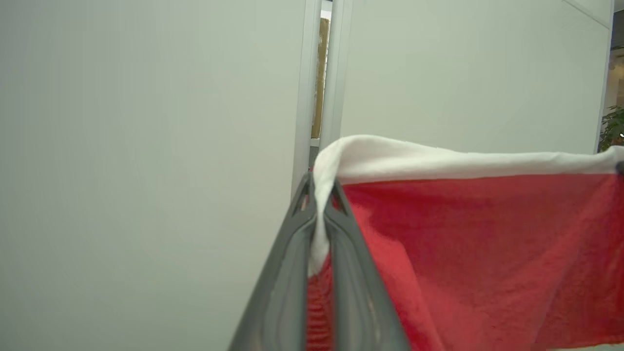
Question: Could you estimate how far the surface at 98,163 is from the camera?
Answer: That's 367mm.

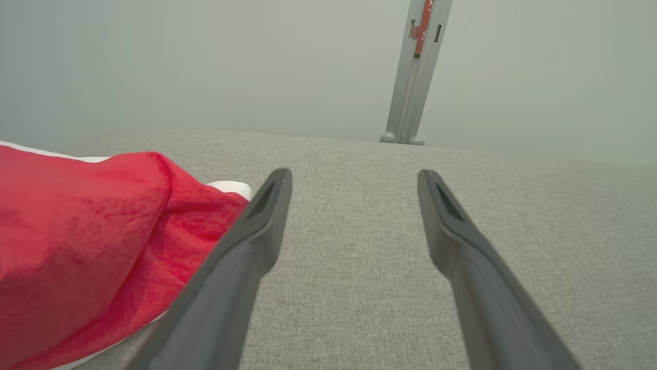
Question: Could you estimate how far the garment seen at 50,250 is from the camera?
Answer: That's 139mm.

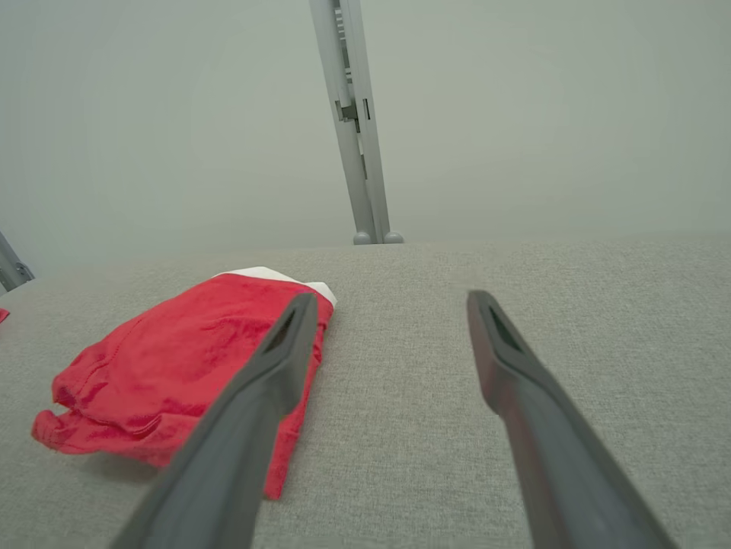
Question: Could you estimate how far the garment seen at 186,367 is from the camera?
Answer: That's 262mm.

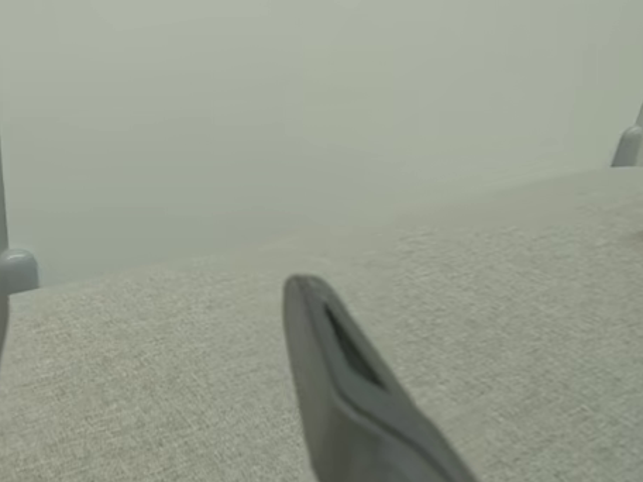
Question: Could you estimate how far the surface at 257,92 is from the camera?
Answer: That's 683mm.

